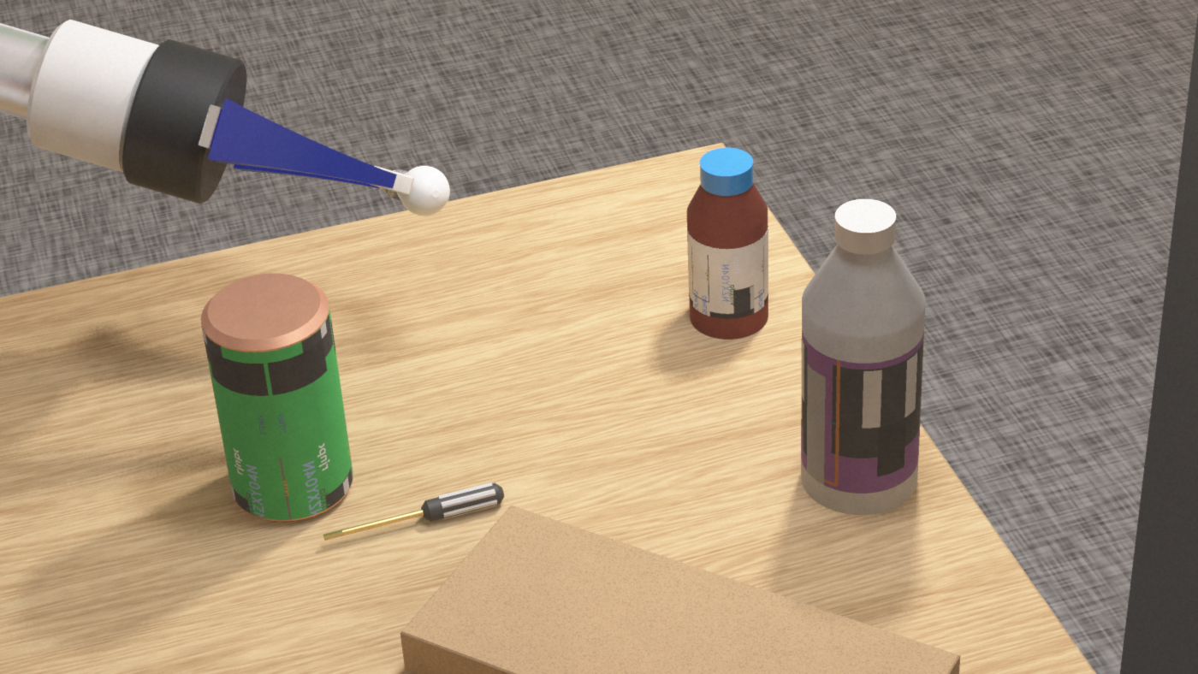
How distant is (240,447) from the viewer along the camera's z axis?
123.8 centimetres

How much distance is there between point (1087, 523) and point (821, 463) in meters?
1.004

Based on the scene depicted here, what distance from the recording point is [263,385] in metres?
1.205

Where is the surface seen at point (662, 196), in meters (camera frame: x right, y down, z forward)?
(0.040, -0.089, 1.502)

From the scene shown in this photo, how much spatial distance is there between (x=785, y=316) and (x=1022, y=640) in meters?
0.294

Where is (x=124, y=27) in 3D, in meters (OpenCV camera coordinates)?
(-0.606, -0.395, 3.023)

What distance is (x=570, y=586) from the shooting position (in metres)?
1.176

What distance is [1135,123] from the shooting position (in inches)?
107.37

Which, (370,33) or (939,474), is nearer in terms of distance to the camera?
(939,474)

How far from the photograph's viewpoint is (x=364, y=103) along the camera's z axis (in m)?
2.845

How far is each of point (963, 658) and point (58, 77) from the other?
568 mm

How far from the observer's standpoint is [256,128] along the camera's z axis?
1263 mm

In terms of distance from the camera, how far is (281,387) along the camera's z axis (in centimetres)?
120.8

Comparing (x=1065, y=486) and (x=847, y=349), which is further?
(x=1065, y=486)

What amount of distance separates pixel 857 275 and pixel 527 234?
1.141 ft

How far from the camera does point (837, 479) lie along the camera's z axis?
1.238 m

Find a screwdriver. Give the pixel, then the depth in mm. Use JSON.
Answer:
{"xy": [439, 508], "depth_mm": 1253}

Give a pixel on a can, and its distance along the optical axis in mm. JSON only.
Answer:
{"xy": [278, 396], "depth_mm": 1211}

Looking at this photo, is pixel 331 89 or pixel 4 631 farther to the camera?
pixel 331 89
